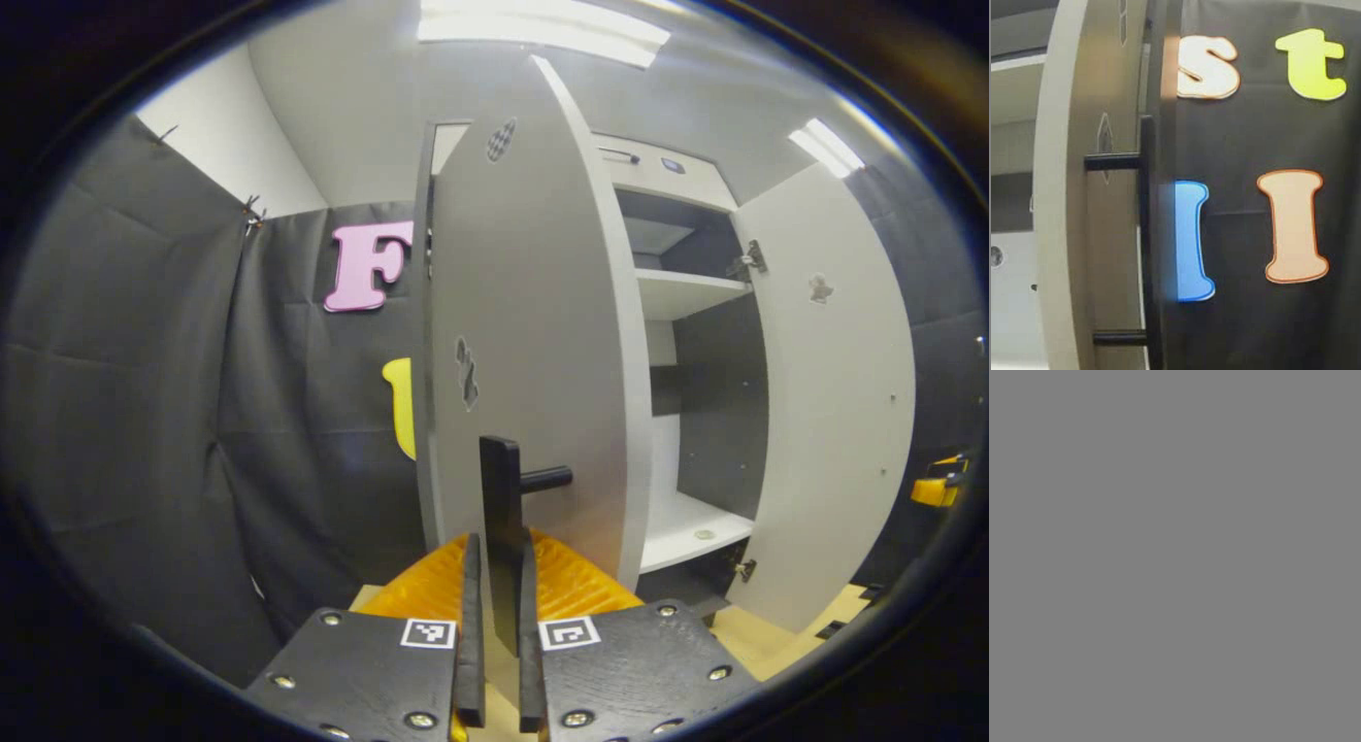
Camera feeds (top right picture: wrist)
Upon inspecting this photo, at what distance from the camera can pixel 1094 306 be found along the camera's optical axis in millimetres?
200

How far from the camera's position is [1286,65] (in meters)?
1.083

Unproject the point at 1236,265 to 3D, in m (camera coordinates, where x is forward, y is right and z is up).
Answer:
(0.957, 0.149, -0.224)

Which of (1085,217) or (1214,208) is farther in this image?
(1214,208)

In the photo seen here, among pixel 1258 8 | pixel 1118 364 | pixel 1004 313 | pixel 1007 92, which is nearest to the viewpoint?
pixel 1118 364

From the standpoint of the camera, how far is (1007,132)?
2.478 feet

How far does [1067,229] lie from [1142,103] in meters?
0.285

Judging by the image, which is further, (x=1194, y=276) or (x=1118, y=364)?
(x=1194, y=276)

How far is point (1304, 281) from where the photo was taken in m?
0.947

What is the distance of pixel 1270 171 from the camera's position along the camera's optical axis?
1.008m

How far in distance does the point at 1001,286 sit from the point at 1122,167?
64.8 centimetres

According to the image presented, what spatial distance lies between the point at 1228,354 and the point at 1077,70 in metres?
0.928

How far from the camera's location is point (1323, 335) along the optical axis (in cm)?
91.6

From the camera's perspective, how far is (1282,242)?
3.174ft

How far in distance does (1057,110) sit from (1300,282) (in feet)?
3.010

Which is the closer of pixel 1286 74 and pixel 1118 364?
pixel 1118 364

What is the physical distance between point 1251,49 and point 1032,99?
28.26 inches

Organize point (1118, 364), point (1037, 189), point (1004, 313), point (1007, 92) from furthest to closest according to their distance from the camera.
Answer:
point (1004, 313) > point (1007, 92) > point (1118, 364) > point (1037, 189)

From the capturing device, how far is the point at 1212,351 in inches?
35.81

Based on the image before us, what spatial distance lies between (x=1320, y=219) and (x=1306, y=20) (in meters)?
0.723

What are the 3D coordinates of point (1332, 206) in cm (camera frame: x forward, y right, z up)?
(98.2, 40.7, -5.2)

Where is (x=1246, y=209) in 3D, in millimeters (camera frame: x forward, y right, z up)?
(987, 176, -69)

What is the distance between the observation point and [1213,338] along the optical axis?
91.7 cm
